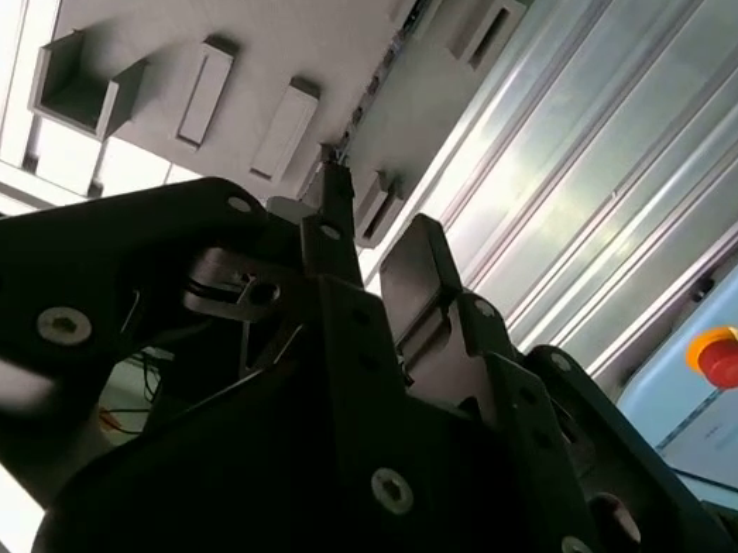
From where the picture was taken, the red button near (728, 356) is about 0.337 m away.
The estimated depth of the ram near (381, 62) from the camera is 0.279 m.
Out of the surface at (88, 182) and the holder near (206, 93), the one further from the camera is the surface at (88, 182).
Looking through the camera, the surface at (618, 476) is about 0.103 m away.
In camera coordinates, the surface at (91, 347) has a depth of 0.067 m.
When the surface at (686, 449) and the surface at (559, 356) are compared by camera distance, the farther is the surface at (686, 449).
